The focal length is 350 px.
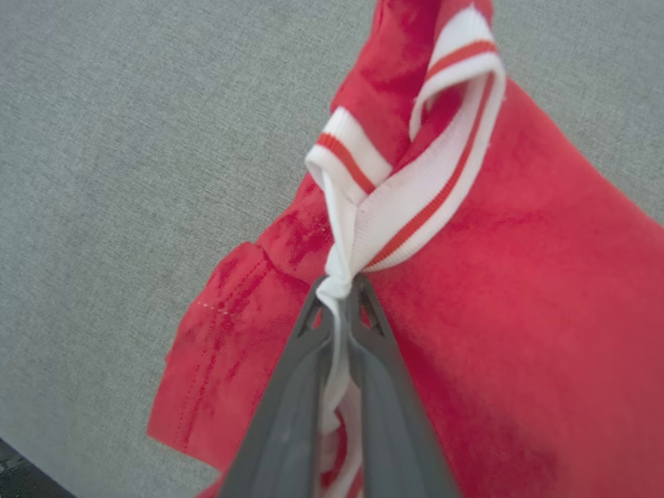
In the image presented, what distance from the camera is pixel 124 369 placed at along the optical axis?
0.540 feet

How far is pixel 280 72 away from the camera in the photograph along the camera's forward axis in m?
0.18

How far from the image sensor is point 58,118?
193 millimetres

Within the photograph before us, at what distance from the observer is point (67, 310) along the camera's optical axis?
0.568ft

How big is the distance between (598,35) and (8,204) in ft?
1.05

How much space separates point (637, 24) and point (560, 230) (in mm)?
139

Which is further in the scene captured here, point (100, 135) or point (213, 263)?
point (100, 135)

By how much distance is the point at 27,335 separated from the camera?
17.5 centimetres

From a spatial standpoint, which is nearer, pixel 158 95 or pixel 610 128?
pixel 610 128

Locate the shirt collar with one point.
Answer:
[423, 200]

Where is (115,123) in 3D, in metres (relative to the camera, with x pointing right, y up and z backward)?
(-0.110, 0.064, -0.186)

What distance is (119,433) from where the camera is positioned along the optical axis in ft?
0.53

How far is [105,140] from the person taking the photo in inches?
7.27

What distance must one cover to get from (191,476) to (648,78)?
29.2 centimetres

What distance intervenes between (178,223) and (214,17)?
0.12 m

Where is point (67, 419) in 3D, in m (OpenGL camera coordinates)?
(-0.129, -0.083, -0.165)

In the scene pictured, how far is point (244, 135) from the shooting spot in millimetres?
174
